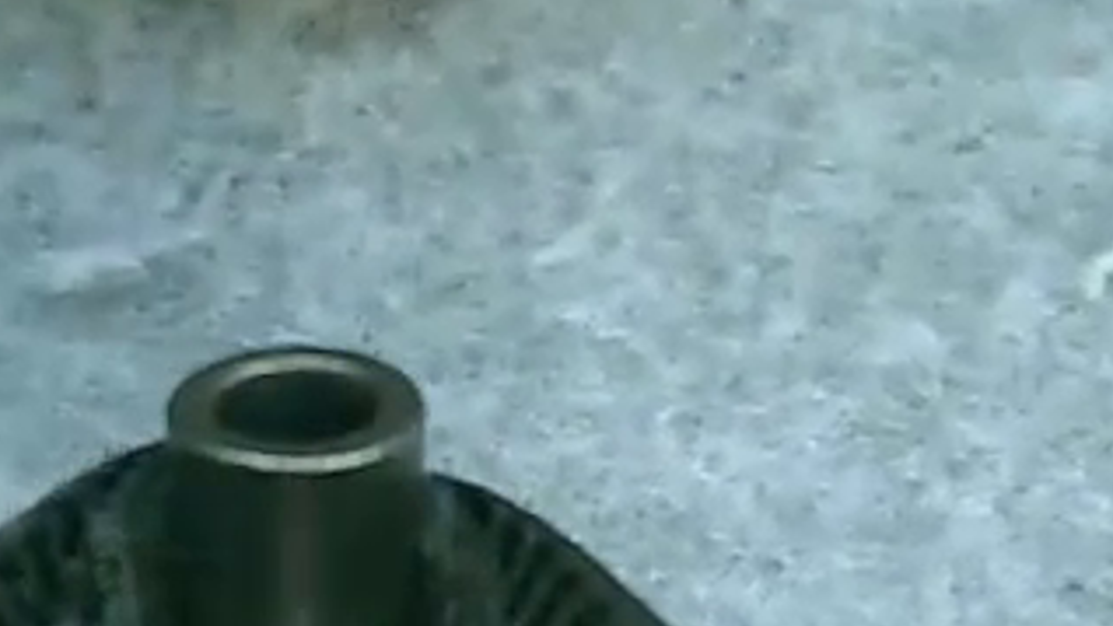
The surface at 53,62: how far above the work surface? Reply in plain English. Measured up from the work surface, the surface at 53,62 is at 0.0 cm.
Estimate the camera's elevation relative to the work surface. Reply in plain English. The camera is 17.4 cm above the work surface.
